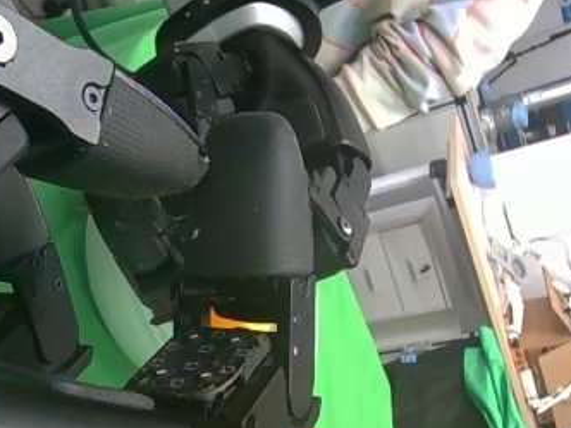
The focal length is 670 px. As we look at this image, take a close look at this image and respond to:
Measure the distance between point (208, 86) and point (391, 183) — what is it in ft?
6.382

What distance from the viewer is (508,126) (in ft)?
9.654

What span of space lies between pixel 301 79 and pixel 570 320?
2.196 m

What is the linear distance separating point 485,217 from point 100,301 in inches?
78.35

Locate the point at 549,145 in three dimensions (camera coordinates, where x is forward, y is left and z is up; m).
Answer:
(2.279, -0.837, 0.213)

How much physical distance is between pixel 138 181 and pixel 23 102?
36mm

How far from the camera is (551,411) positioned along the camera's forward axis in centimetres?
230.5

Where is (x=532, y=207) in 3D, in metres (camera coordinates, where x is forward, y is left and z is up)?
(2.357, -0.818, 0.016)

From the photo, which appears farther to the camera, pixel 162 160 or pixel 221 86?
pixel 221 86

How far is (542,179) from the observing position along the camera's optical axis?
2322 millimetres

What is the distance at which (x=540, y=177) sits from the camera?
7.615 feet

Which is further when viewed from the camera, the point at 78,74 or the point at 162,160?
the point at 162,160

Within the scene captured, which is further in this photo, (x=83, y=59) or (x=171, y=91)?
(x=171, y=91)

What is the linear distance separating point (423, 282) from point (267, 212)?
2.168 meters

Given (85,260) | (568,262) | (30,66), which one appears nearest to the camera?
(30,66)

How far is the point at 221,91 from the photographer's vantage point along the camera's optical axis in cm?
27.1

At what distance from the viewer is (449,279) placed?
2.239 meters

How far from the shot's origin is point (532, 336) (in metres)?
2.244

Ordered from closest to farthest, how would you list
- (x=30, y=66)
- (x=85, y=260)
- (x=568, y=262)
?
1. (x=30, y=66)
2. (x=85, y=260)
3. (x=568, y=262)

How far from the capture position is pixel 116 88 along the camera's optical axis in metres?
0.122

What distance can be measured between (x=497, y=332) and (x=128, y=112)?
2.049 meters

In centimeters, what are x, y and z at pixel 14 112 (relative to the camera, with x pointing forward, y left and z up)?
(10.7, 4.4, 1.7)

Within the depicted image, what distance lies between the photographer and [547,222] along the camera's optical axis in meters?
2.369
